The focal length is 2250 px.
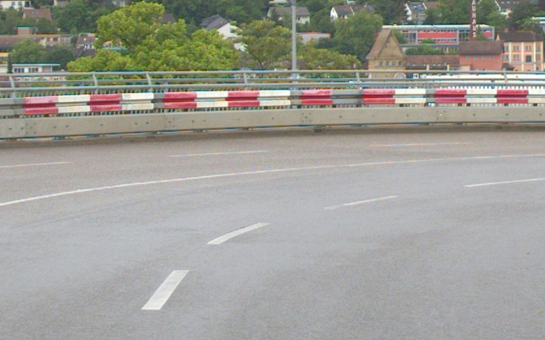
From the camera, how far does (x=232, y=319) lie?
1483 cm

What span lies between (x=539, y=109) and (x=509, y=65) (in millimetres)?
1248

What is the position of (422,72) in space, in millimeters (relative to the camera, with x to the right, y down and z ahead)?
(3246, -2100, 48558)

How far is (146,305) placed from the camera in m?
15.4

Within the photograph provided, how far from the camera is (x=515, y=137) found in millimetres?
46129

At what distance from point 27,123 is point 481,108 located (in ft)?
43.4

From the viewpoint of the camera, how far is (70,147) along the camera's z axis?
3966cm

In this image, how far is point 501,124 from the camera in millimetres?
49671

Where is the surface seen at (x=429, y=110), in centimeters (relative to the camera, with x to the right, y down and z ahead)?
(338, -128, 4839)

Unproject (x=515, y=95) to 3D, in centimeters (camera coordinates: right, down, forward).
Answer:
(539, -163, 4988)

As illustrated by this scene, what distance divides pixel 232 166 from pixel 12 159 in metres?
3.39

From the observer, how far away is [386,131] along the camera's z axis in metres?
47.2

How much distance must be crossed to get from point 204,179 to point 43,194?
450 cm

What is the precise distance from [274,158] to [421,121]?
36.4 feet

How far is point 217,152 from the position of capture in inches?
1542

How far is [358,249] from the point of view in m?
20.9

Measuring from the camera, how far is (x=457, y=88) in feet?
160
